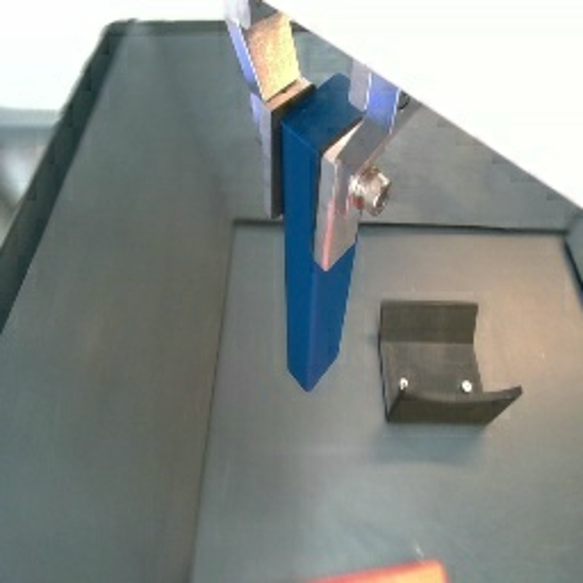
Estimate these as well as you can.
<question>Between the spot at 92,176 and the dark floor at 162,436, what's the distance?</question>
<answer>8.5 inches</answer>
<question>Estimate the camera's range to the spot at 388,285.</question>
<answer>19.5 inches</answer>
<question>Is the dark fixture at 438,367 less than 30 inches out from the lens? Return a boolean.</question>
<answer>true</answer>
<question>Find the distance between the spot at 92,176 and the camera.</question>
<answer>14.7 inches</answer>
<question>Estimate, in the real 3D scene, the distance from the spot at 388,285 to the spot at 222,178.</question>
<answer>10.5 inches</answer>
